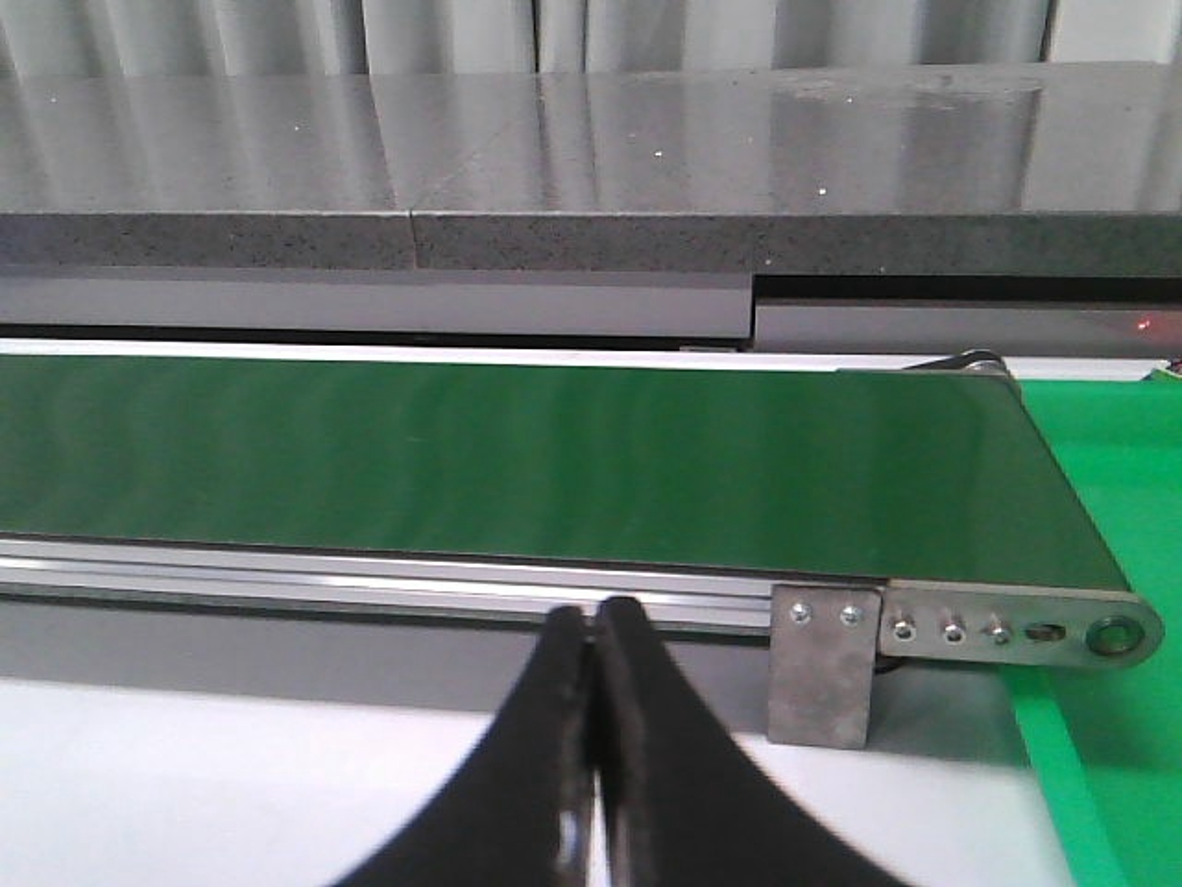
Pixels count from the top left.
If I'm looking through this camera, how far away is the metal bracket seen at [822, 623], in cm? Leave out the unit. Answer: 29.1
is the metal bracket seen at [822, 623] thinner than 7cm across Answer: yes
